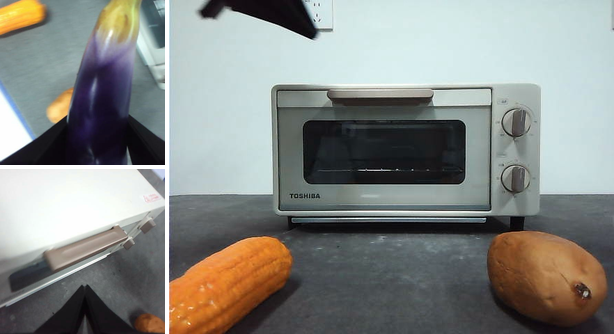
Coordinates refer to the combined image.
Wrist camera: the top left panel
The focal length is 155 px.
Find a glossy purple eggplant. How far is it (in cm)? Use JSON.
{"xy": [100, 96], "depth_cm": 8.0}
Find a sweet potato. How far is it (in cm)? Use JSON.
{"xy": [60, 106], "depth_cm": 29.9}
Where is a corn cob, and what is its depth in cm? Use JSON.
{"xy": [15, 17], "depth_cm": 29.7}
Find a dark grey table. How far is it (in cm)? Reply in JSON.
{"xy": [46, 58], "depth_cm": 34.3}
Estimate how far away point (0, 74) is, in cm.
31.8
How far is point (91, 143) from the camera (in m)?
0.079
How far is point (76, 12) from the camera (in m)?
0.365
